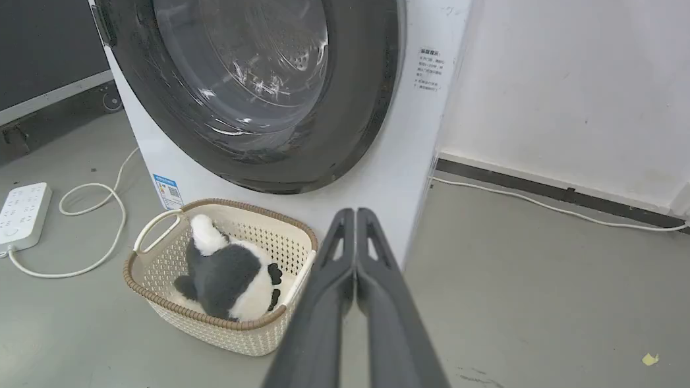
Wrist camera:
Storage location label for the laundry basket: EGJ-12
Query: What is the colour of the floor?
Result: Grey
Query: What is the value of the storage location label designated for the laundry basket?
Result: EGJ-12
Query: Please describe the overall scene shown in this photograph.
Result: A white front-loading washing machine stands on a grey floor, with a woven-style basket containing a plush toy in front of it. A white power strip with a cable lies to the left, and another white cable runs along the base of the wall to the right. The dark jaws of a gripper extend into the view from the bottom.
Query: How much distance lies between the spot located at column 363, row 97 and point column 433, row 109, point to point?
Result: About 91mm.
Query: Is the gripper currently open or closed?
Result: The gripper appears to be closed, or very nearly so.
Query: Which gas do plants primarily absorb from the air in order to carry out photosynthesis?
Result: Plants primarily absorb carbon dioxide for photosynthesis.
